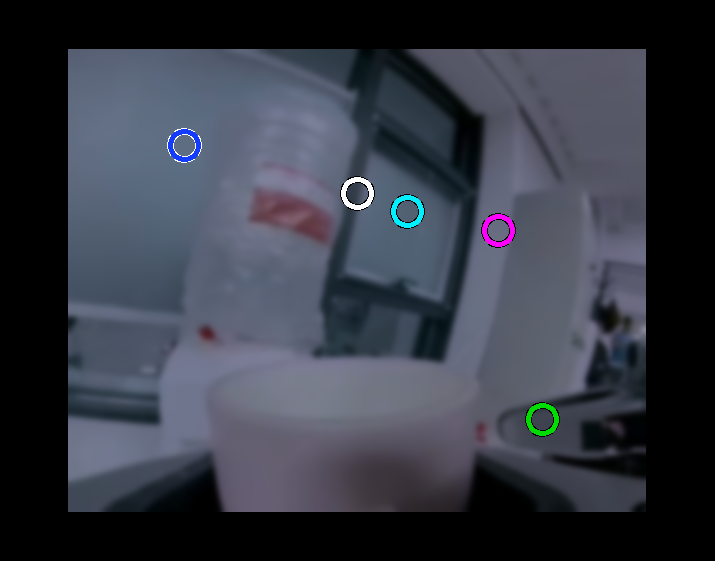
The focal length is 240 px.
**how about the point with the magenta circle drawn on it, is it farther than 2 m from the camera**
no

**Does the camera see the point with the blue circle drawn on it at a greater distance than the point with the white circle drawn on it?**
no

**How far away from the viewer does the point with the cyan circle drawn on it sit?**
1.31 m

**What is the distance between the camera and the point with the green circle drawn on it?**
0.11 m

